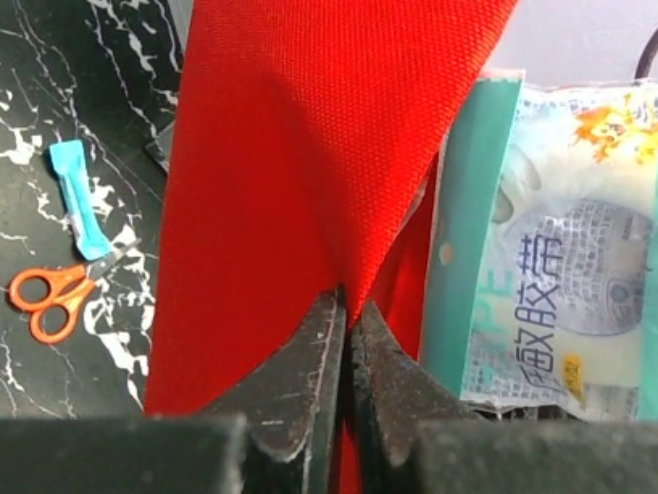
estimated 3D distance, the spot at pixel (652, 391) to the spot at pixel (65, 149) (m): 0.371
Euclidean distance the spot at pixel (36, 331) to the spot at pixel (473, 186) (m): 0.318
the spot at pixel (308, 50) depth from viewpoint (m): 0.157
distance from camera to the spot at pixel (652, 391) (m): 0.113
